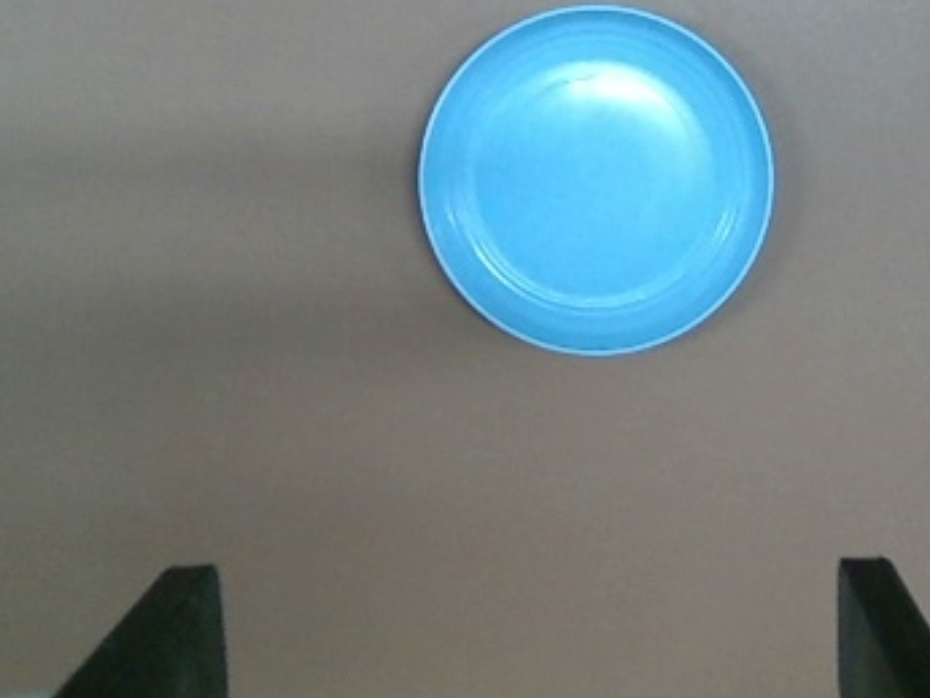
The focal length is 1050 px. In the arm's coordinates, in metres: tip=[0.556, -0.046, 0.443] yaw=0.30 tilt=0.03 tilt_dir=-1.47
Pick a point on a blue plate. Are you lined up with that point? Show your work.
Blue plate: at (599, 171)
Spot straight below the gripper: (579, 188)
Offset right in the picture ≈ 0.011 m
Offset up in the picture ≈ 0.009 m
Picture right, in the arm's axes = (cos(yaw), sin(yaw)) = (cos(0.30), sin(0.30)) = (0.955, 0.296)
Picture up, in the arm's axes = (-sin(yaw), cos(yaw)) = (-0.296, 0.955)
Move = offset right × picture right + offset up × picture up = 0.011 × (0.955, 0.296) + 0.009 × (-0.296, 0.955) = (0.008, 0.012) m
New position = tip + move = (0.556, -0.046) + (0.008, 0.012) = (0.564, -0.034) m
Length of the move = √(0.008² + 0.012²) = 0.014 m
Lined up (within 0.02 m)? 0.014 < 0.02, so yes
